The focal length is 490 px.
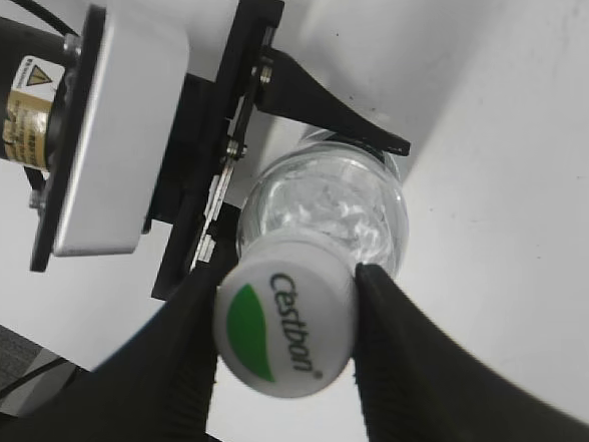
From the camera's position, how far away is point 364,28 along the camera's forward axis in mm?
243

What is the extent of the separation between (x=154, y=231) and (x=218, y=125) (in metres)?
0.13

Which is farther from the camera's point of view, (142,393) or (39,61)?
(39,61)

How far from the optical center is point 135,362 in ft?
0.26

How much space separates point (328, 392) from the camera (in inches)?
12.18

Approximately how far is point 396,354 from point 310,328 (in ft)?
0.07

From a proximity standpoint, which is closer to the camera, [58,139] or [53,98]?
[58,139]

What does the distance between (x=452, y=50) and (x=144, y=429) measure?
0.23 meters

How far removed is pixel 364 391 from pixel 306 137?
0.571 feet

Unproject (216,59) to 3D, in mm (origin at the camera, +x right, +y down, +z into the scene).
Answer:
(-42, -87, 261)

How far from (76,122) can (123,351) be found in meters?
0.07

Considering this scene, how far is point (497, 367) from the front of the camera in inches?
11.08

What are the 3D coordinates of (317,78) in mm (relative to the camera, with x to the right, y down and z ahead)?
(12, -75, 255)

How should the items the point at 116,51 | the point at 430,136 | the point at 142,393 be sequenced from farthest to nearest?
the point at 430,136
the point at 116,51
the point at 142,393

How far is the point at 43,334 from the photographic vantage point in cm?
34.0

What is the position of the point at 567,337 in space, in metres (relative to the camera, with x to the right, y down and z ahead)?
(0.146, 0.062, 0.268)

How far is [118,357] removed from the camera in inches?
3.22

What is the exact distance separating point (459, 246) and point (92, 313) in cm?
23.4

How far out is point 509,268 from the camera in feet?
0.86

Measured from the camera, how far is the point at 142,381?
0.07 metres

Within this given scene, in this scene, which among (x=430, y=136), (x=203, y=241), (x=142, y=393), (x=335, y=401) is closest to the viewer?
(x=142, y=393)

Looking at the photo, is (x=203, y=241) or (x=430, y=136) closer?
(x=203, y=241)

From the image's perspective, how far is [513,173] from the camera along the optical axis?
0.816ft
